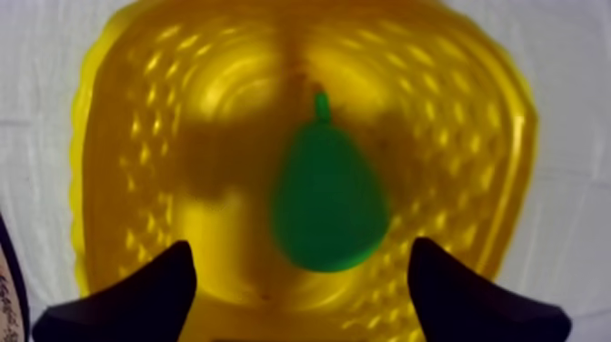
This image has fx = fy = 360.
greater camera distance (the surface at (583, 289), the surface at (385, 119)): The surface at (583, 289).
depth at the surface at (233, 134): 19 centimetres.
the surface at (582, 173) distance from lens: 25 centimetres.
